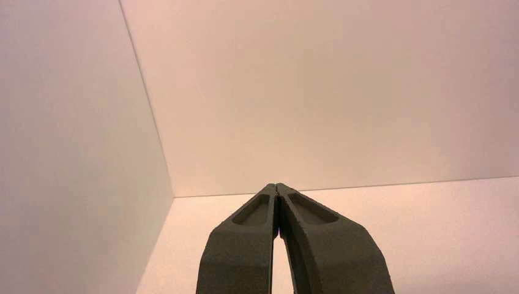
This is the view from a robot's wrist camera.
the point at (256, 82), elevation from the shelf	12.1 in
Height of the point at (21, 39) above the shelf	18.0 in
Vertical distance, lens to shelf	19.4 in
